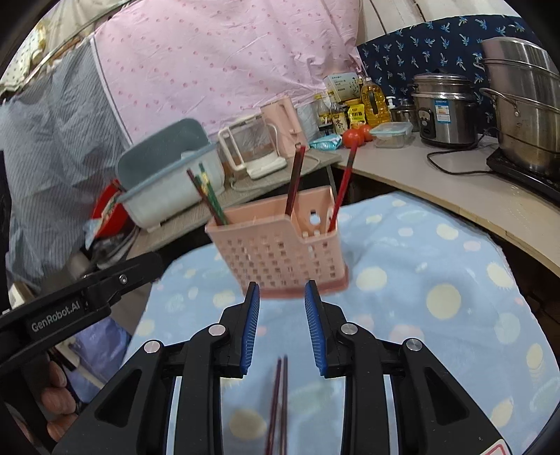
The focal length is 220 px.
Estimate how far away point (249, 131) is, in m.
0.84
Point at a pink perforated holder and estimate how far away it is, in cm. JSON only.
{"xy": [271, 248], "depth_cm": 29.4}
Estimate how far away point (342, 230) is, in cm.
44.7
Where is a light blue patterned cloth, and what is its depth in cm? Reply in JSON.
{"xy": [428, 277], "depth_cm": 26.5}
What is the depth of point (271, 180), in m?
0.68
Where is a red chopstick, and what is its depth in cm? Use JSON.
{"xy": [335, 214], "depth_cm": 28.8}
